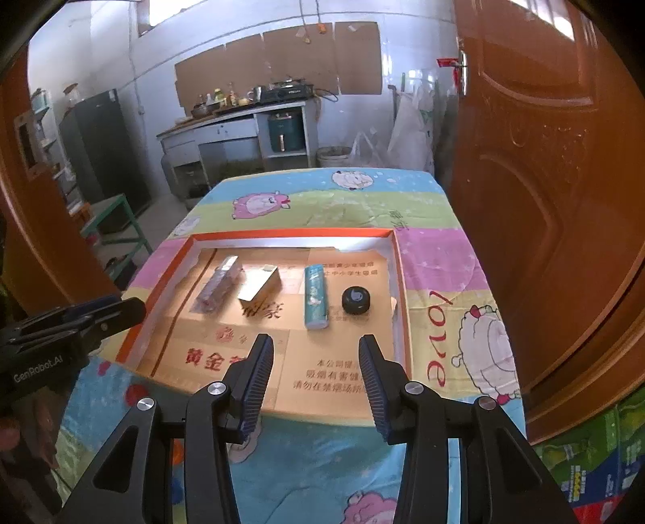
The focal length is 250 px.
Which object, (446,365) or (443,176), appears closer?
(446,365)

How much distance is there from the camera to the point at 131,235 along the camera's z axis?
1810mm

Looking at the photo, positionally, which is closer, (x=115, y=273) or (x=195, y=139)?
(x=115, y=273)

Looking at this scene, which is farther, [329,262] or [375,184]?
[375,184]

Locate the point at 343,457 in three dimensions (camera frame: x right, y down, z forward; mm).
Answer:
(20, 142, 157)

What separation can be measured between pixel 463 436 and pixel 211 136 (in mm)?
1895

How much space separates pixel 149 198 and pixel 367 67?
260.5 centimetres

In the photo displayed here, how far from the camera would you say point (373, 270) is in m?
0.292

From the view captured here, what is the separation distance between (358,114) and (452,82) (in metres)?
0.803

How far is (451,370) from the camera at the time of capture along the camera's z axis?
0.198 meters

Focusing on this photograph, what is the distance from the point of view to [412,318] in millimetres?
246

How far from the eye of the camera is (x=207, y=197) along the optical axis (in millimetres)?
535

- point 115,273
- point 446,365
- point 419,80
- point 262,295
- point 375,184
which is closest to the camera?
point 446,365

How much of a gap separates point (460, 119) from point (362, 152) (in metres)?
0.562

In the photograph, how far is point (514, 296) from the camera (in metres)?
0.498

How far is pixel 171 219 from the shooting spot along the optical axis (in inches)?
75.08

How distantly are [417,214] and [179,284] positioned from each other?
0.390 meters

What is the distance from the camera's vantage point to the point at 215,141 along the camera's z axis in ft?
4.813

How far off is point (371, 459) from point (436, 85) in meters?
2.147

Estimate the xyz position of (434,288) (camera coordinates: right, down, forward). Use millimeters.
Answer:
(137, 15, 272)

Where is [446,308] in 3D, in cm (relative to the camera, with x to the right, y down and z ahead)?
(14.2, 3.6, 25.0)

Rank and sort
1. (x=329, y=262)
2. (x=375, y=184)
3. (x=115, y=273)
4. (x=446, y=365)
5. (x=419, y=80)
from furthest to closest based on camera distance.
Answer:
(x=419, y=80) → (x=115, y=273) → (x=375, y=184) → (x=329, y=262) → (x=446, y=365)

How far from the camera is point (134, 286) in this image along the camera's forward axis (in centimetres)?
32.4
